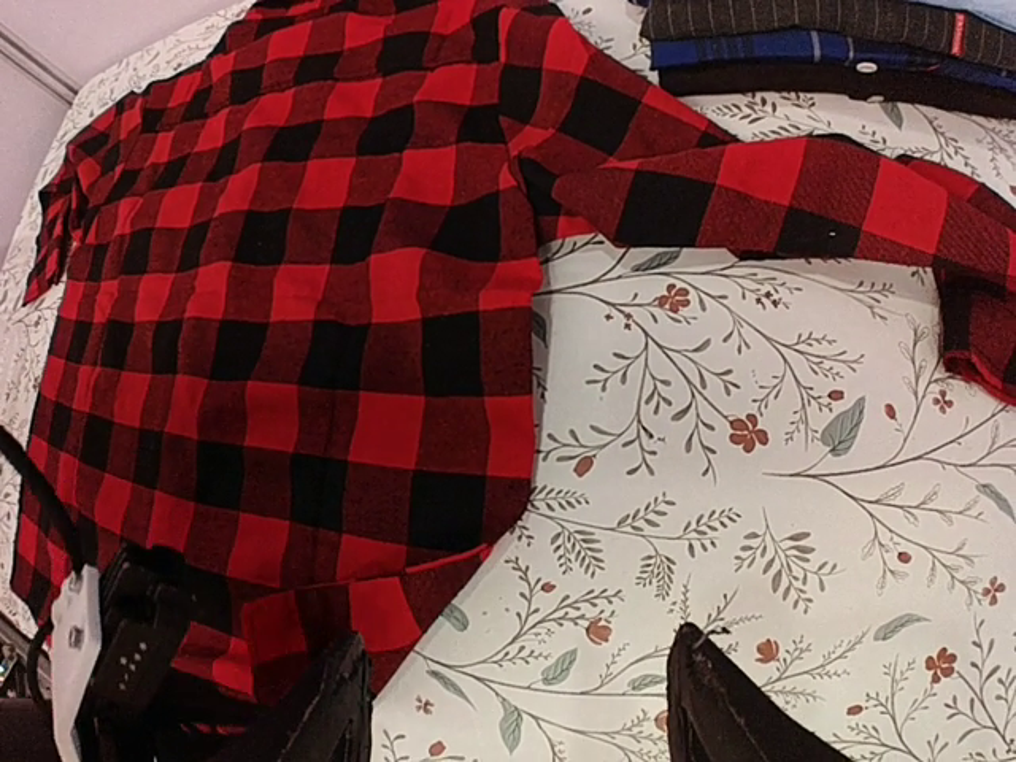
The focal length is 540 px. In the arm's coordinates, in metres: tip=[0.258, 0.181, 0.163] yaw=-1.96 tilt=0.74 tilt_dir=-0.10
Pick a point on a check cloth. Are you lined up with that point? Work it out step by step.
Check cloth: at (294, 234)
Spot straight below the gripper: (601, 573)
Offset right in the image ≈ -0.183 m
Offset up in the image ≈ 0.207 m
Image right, in the arm's axes = (cos(yaw), sin(yaw)) = (cos(-1.96), sin(-1.96)) = (-0.379, -0.925)
Image up, in the arm's axes = (-sin(yaw), cos(yaw)) = (0.925, -0.379)
Move = offset right × image right + offset up × image up = -0.183 × (-0.379, -0.925) + 0.207 × (0.925, -0.379) = (0.261, 0.091) m
Target = tip + move = (0.258, 0.181) + (0.261, 0.091) = (0.519, 0.272) m
Distance to move = √(0.261² + 0.091²) = 0.276 m
Lined up (within 0.02 m)? 0.276 ≥ 0.02, so no
